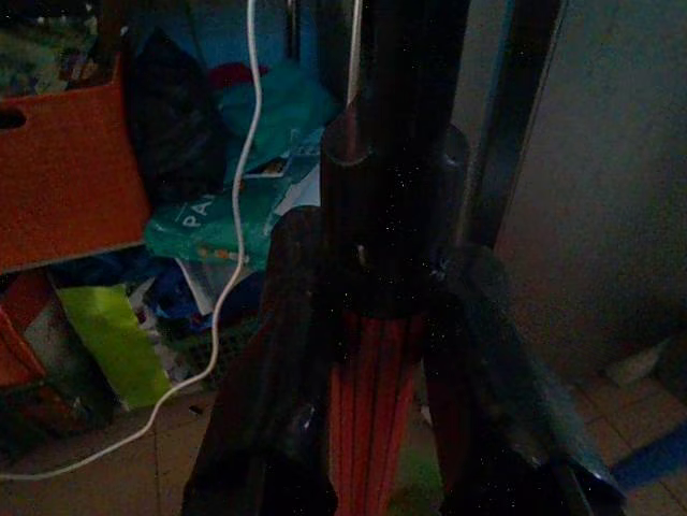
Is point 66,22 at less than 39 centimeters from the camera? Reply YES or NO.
NO

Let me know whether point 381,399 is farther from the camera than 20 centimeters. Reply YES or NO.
NO

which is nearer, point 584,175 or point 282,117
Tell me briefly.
Depth-wise, of point 584,175 and point 282,117, the nearer is point 584,175.

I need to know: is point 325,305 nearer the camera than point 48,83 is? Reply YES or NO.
YES

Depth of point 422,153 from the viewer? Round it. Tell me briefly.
The estimated depth of point 422,153 from the camera is 6 centimeters.

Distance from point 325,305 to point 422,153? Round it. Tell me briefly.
Taking depth into account, point 422,153 and point 325,305 are 3 centimeters apart.

